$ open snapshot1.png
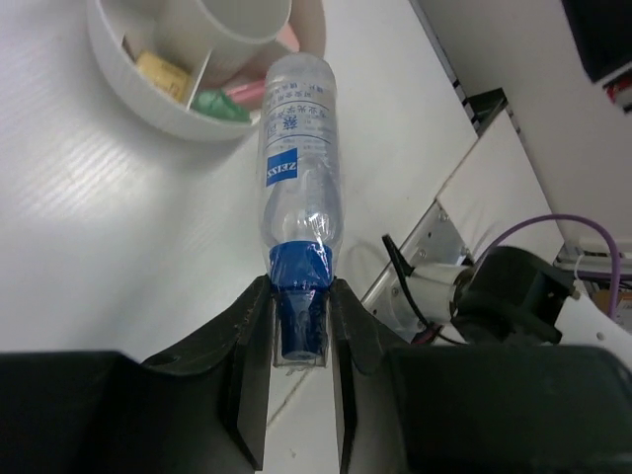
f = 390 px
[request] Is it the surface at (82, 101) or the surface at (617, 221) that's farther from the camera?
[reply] surface at (617, 221)
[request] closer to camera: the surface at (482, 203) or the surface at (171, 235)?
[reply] surface at (171, 235)
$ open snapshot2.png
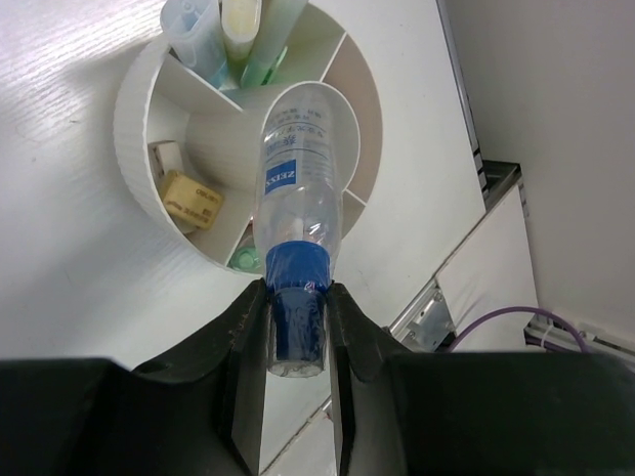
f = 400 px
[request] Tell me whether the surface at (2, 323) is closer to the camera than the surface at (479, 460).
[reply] no
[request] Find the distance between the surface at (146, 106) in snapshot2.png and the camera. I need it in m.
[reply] 0.167
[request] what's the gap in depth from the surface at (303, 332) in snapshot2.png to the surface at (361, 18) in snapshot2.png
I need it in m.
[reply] 0.210
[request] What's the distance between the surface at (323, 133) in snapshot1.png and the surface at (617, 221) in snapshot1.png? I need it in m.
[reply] 0.621
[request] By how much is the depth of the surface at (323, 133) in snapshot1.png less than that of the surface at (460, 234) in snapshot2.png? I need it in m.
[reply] 0.354
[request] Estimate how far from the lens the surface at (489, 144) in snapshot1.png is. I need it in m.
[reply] 0.536
